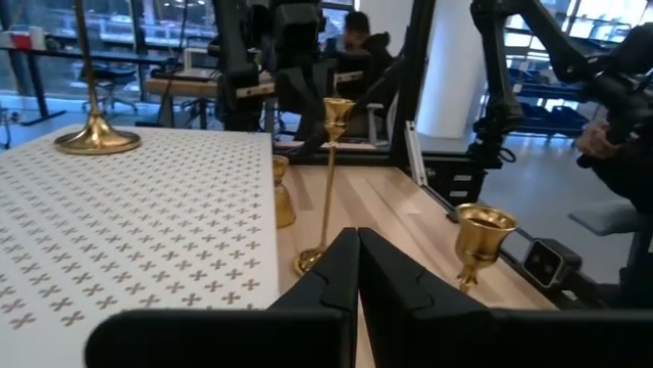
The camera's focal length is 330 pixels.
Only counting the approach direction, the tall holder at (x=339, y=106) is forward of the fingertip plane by 9.3in.
